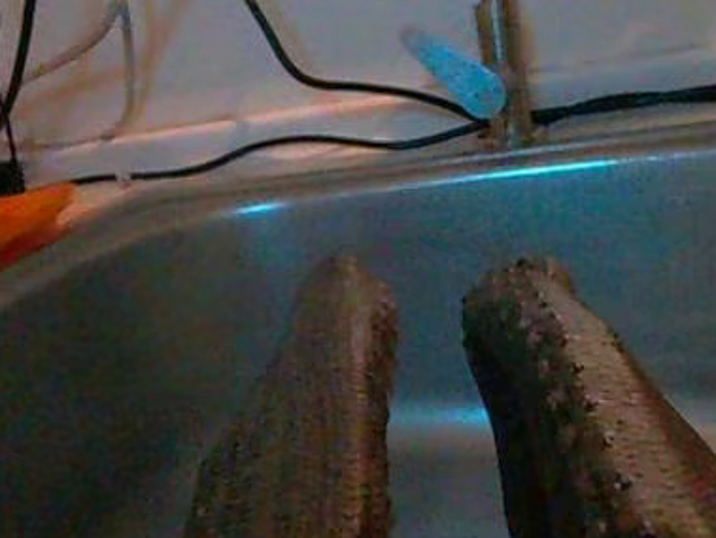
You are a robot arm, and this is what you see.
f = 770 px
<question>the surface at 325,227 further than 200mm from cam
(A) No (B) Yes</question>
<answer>(B) Yes</answer>
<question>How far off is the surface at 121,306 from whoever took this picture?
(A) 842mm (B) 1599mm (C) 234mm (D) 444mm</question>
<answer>(D) 444mm</answer>
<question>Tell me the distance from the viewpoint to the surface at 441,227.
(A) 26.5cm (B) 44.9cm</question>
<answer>(B) 44.9cm</answer>
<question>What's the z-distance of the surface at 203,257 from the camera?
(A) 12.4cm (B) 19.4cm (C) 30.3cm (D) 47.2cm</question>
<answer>(D) 47.2cm</answer>
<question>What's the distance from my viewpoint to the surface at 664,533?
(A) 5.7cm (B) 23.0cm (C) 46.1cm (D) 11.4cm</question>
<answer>(A) 5.7cm</answer>
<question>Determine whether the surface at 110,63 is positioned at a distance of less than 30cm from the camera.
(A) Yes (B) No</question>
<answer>(B) No</answer>
